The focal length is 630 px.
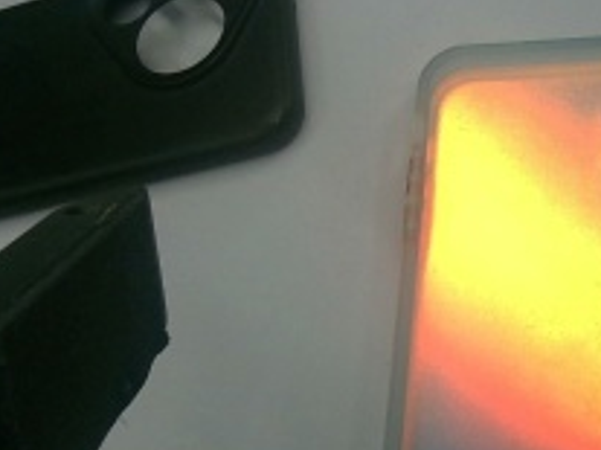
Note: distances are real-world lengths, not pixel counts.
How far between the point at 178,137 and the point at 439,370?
0.316 ft

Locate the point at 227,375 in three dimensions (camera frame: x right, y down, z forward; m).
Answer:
(-0.017, 0.038, 0.162)

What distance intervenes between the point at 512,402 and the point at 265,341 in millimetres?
63

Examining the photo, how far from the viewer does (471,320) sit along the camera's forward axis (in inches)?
5.67

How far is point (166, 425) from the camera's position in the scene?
0.535 ft

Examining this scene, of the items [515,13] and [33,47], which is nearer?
[515,13]

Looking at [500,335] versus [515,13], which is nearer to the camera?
[500,335]

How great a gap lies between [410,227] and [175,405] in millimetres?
74

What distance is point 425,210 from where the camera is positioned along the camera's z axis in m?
0.159

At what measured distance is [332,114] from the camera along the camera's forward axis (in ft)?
0.592

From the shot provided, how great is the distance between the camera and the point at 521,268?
5.67 inches

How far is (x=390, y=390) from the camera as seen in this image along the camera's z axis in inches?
5.72

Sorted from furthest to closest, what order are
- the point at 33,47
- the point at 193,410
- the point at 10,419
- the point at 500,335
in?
the point at 33,47
the point at 193,410
the point at 500,335
the point at 10,419

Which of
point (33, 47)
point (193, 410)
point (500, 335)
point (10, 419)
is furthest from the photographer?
point (33, 47)

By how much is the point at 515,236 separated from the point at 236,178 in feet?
0.263

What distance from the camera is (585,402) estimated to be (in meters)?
0.128

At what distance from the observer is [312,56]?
191 mm

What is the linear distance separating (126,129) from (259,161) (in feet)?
0.133

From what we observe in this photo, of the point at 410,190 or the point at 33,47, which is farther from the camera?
the point at 33,47

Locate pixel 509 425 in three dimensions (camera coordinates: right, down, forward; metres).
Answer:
(0.046, 0.044, 0.132)

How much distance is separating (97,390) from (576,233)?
111 millimetres

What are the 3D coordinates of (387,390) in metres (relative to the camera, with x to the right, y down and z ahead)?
(0.021, 0.039, 0.146)

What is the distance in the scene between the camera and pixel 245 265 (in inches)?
6.78
